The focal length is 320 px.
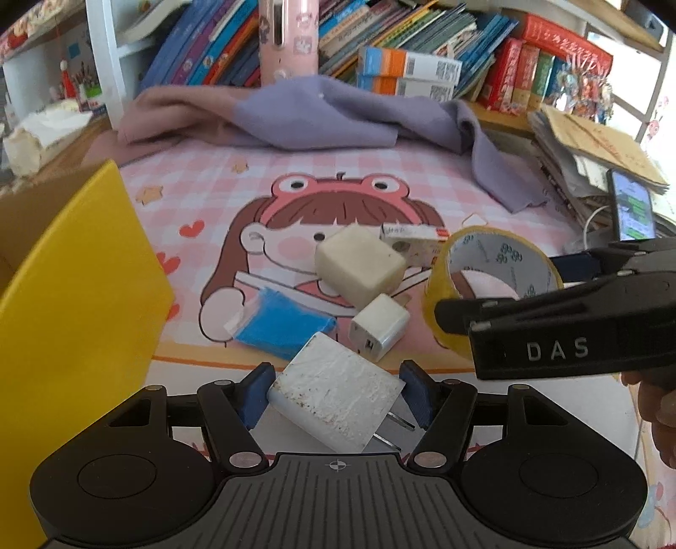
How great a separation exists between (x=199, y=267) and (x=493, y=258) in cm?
22.6

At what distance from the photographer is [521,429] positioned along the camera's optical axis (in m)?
0.07

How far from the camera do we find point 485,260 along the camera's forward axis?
209mm

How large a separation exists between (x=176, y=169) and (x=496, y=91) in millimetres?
512

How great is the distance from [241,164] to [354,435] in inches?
12.91

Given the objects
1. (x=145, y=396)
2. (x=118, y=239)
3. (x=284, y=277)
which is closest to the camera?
(x=145, y=396)

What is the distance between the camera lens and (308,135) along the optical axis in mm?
336

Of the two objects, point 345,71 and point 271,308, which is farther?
point 345,71

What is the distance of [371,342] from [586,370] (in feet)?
0.41

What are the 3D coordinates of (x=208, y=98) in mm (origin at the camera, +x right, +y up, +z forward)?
(-163, 240, 314)

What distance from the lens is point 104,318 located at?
13.4 cm

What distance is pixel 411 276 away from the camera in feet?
0.79

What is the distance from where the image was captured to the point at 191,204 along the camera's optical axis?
0.29 metres

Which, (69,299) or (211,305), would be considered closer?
(69,299)

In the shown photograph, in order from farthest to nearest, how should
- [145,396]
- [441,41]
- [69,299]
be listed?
[441,41] > [69,299] > [145,396]

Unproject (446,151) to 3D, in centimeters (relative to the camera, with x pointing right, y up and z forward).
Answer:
(14.5, 19.2, 38.4)

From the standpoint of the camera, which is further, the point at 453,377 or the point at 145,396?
the point at 453,377

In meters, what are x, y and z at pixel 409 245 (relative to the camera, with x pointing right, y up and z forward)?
(0.052, 0.034, 0.230)

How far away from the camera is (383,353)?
18.8 centimetres

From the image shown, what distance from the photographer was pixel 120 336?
15.0 cm

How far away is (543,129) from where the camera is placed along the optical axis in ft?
1.10

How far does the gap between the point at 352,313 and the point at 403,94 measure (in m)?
0.37

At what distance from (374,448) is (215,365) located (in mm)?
110
